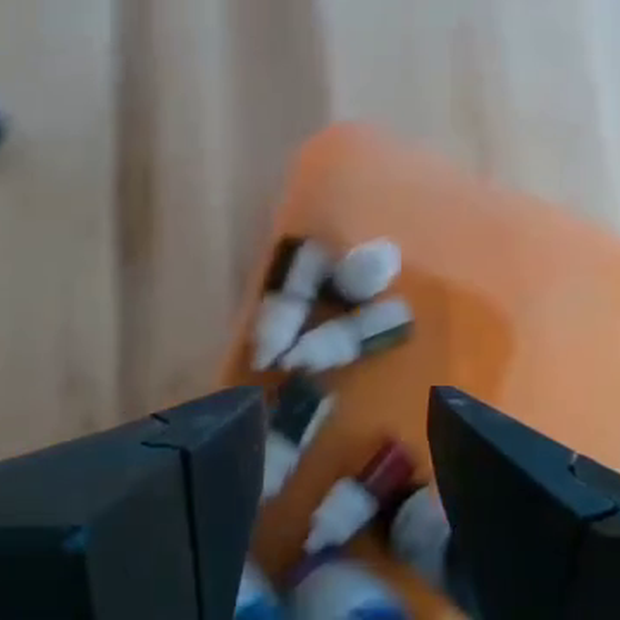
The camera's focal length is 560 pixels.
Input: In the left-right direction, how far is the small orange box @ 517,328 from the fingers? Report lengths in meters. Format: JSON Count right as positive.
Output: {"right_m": 0.078}
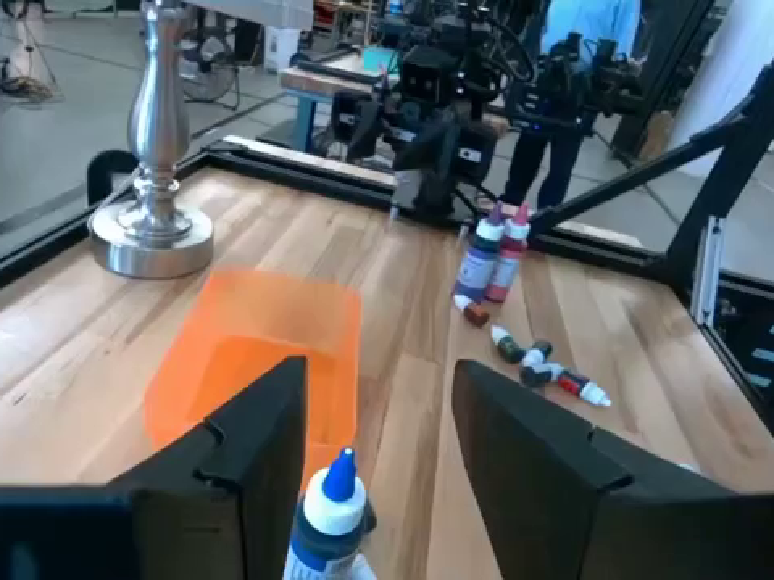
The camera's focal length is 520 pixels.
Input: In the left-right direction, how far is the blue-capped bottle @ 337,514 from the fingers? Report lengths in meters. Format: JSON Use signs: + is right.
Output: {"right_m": -0.013}
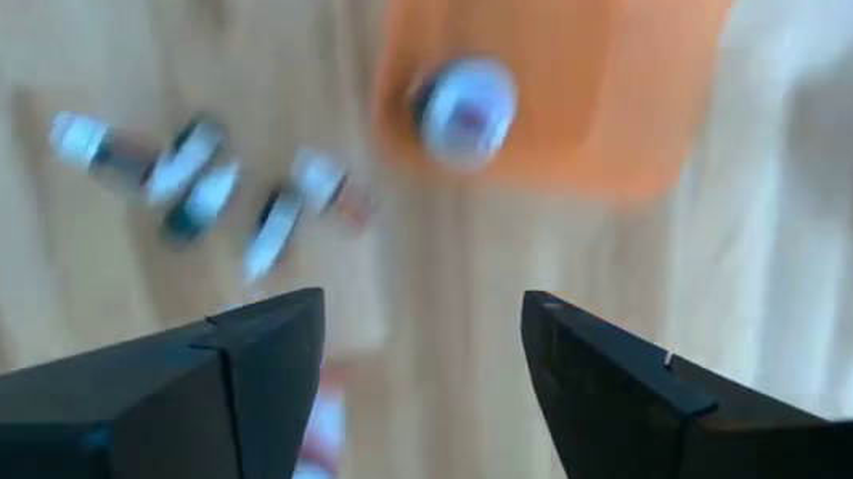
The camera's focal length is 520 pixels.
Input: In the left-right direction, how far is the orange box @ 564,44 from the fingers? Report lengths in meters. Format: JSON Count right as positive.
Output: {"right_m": 0.077}
